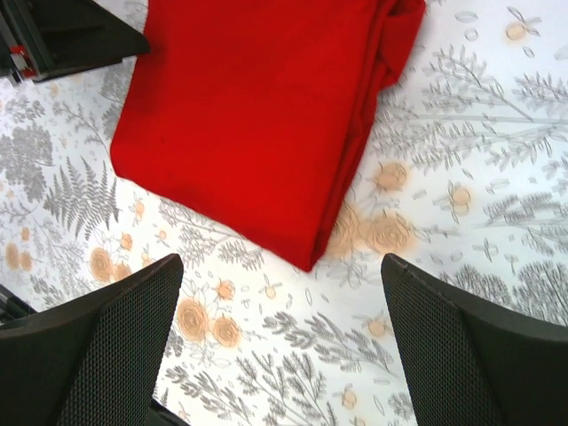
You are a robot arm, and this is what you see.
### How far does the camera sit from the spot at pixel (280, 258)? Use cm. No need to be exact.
About 28 cm

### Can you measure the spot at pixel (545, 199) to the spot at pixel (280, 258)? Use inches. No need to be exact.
About 7 in

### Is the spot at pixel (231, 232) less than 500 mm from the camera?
Yes

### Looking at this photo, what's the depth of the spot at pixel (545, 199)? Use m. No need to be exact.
About 0.19 m

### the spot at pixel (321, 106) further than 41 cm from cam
No

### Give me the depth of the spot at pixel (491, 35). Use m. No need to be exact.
About 0.20 m

